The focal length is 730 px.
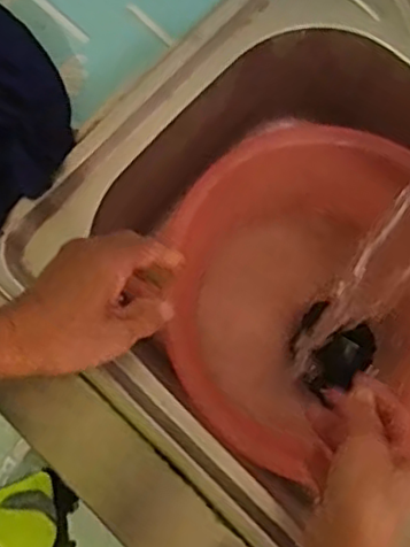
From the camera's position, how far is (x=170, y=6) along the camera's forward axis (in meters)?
0.563

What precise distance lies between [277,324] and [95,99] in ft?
0.951

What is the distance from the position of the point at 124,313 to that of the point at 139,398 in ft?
0.331

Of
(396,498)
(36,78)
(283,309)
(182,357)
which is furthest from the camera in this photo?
(283,309)

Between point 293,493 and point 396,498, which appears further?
point 293,493

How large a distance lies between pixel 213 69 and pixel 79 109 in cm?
10.8

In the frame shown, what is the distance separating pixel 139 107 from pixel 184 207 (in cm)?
9.9

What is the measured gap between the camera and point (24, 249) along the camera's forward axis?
533 mm

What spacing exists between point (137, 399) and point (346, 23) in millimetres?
333

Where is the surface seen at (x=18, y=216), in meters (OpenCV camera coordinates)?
(-0.134, -0.041, 0.527)

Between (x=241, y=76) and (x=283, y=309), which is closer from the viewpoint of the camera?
(x=241, y=76)

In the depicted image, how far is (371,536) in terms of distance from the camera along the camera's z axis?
1.382ft

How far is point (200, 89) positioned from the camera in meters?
0.560

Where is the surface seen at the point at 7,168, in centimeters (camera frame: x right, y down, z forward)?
(-13.9, -7.4, 51.3)

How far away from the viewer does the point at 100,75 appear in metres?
0.551

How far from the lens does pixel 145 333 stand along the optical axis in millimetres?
463

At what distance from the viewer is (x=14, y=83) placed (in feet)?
1.659

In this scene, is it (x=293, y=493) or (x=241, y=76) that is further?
(x=241, y=76)

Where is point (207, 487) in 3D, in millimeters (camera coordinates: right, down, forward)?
(1, 142, 511)

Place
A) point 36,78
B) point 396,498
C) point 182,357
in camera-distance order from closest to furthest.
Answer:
1. point 396,498
2. point 36,78
3. point 182,357

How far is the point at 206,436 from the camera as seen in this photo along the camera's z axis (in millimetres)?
533

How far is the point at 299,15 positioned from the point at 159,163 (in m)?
0.164

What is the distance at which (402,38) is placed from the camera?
22.13 inches
